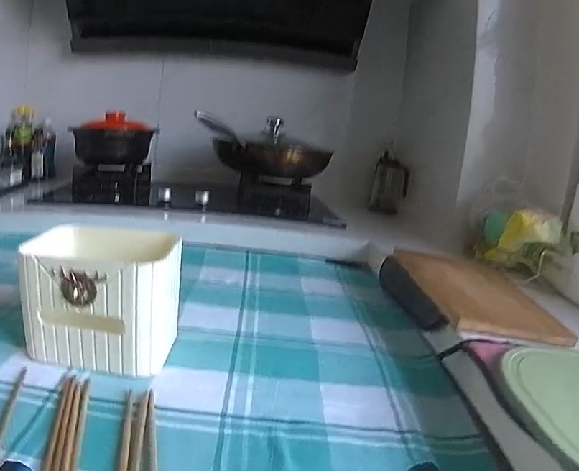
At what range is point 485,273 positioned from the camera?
77.6cm

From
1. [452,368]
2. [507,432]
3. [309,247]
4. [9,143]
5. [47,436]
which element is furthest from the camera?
[9,143]

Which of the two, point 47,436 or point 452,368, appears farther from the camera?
point 452,368

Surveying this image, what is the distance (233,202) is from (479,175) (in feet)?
2.055

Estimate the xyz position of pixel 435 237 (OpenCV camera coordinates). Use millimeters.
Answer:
(384, -7, 1121)

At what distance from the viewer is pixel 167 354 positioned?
478mm

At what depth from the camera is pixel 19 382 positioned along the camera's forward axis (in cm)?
36.9

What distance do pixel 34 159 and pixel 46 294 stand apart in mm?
1061

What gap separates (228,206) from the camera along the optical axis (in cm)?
106.9

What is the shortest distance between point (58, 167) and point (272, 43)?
0.819 metres

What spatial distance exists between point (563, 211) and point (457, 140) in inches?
12.47

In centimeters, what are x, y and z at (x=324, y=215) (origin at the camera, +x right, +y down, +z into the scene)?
(9.0, -5.3, 114.0)

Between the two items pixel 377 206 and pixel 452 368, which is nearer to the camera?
pixel 452 368

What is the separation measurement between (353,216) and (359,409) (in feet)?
2.714

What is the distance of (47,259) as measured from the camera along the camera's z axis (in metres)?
0.388

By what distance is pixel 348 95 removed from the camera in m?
1.437

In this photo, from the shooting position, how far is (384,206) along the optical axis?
4.579 ft

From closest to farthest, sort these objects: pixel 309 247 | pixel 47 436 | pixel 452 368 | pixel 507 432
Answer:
pixel 47 436 → pixel 507 432 → pixel 452 368 → pixel 309 247

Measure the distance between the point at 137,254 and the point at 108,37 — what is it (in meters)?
1.034

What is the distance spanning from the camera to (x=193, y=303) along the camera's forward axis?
0.631 meters

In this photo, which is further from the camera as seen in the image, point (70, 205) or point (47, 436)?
point (70, 205)

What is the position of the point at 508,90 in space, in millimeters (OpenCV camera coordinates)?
(557, -387, 980)

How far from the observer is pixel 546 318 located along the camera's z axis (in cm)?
59.4
